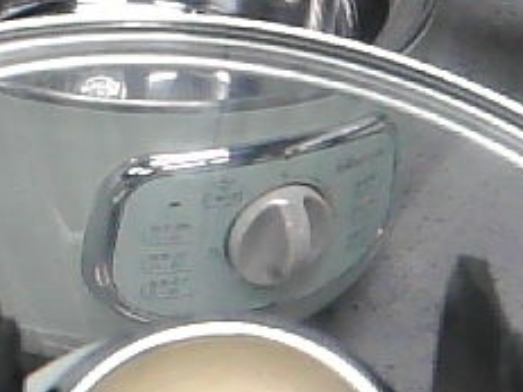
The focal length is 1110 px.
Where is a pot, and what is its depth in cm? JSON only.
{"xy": [150, 196], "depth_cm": 35.3}
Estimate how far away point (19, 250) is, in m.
0.375
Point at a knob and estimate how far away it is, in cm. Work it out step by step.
Location: (281, 229)
Opposite edges: (240, 274), (320, 194)
Span in the image = √((320 - 240)² + (274 - 194)²) = 113 px
Physical span ≈ 3.8 cm
Depth = focal length · physical span / span in the image = 1110 · 3.8 / 113 = 37.3 cm
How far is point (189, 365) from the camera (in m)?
0.105
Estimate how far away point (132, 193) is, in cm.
35.3
